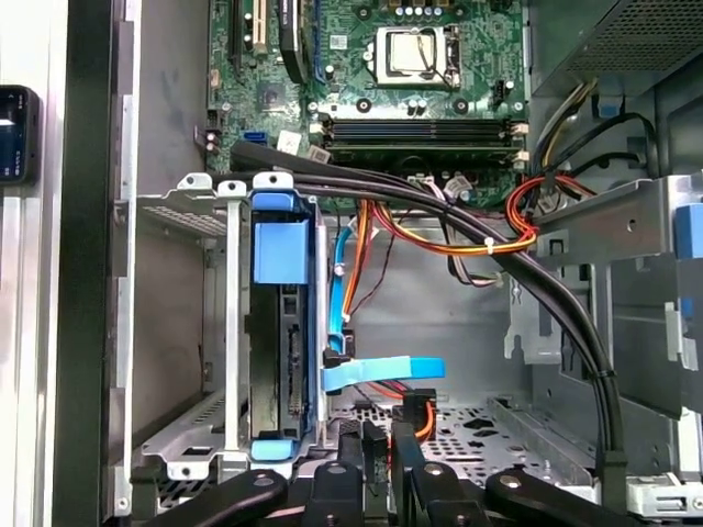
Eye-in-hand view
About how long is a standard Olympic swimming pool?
A standard Olympic swimming pool is 50 metres long.
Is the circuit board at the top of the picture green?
Yes, the circuit board is green.
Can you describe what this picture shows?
It shows a top view into an open computer case with a green circuit board, bundled cables and a drive bay, with black gripper parts at the bottom edge.
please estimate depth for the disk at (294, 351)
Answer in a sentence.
It's about 189 mm away.
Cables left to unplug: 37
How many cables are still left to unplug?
There are 37 cables left to unplug.
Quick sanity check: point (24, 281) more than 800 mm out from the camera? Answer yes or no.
no
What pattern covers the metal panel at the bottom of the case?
Many small holes
